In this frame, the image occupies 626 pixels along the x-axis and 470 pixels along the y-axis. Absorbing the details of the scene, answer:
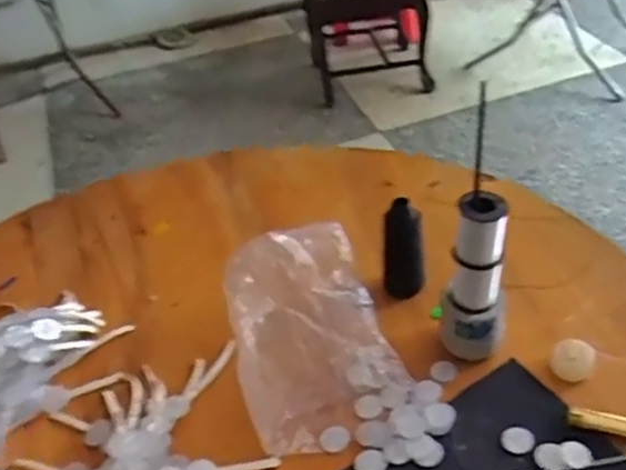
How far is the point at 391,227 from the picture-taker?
0.707 meters

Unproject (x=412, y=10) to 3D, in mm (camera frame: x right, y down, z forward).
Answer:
(324, -730, 2217)

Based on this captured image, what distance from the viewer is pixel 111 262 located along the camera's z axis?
2.777 feet

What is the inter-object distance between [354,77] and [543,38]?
67.4 centimetres

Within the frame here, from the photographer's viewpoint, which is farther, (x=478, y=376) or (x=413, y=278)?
(x=413, y=278)

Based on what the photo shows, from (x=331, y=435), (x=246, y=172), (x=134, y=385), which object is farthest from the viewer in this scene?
(x=246, y=172)

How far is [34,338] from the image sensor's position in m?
0.692

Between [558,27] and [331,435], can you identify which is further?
[558,27]

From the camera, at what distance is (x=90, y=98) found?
2.473 m

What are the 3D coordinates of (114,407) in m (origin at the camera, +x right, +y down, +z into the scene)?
(-0.177, 0.156, 0.646)

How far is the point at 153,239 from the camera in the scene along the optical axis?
2.842 ft

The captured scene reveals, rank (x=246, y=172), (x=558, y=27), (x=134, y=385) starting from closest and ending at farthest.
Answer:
1. (x=134, y=385)
2. (x=246, y=172)
3. (x=558, y=27)

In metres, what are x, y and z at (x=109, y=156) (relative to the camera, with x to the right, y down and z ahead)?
(-0.629, -0.246, 2.240)

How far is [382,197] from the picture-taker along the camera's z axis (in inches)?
34.50

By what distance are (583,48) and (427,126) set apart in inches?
22.63

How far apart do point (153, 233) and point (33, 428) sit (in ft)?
0.923

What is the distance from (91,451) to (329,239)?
0.296m

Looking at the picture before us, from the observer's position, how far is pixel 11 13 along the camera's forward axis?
2.403 meters

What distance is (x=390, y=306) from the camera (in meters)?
0.744

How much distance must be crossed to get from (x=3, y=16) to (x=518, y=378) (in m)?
2.301

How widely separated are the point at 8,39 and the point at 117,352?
6.589ft

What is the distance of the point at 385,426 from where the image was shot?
0.605 m

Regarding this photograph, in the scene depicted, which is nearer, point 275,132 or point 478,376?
point 478,376
